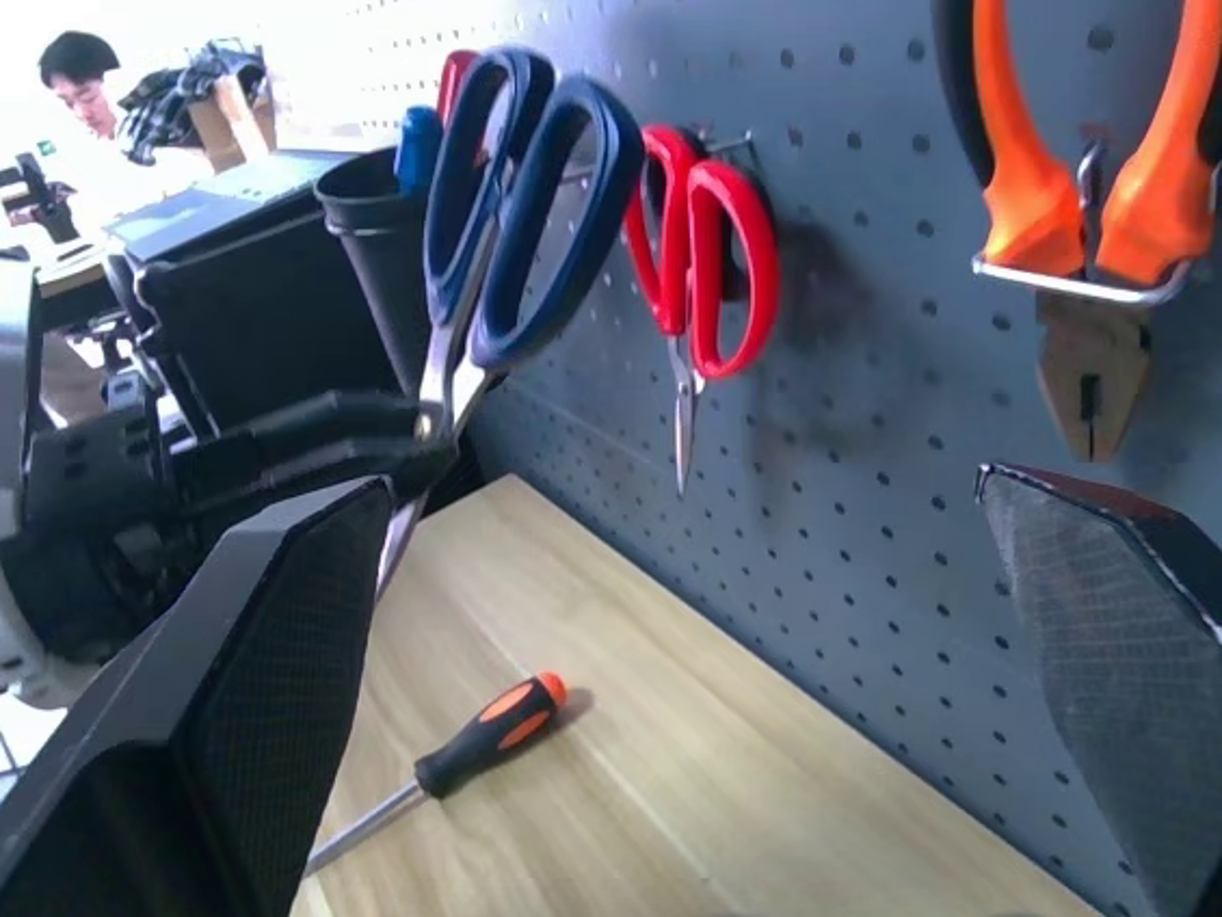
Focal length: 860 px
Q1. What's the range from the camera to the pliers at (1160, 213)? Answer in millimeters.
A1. about 160 millimeters

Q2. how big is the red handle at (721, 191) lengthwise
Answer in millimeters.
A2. about 65 millimeters

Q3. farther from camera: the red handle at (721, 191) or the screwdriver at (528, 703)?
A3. the screwdriver

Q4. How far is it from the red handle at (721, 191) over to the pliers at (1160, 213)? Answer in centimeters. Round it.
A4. about 12 centimeters

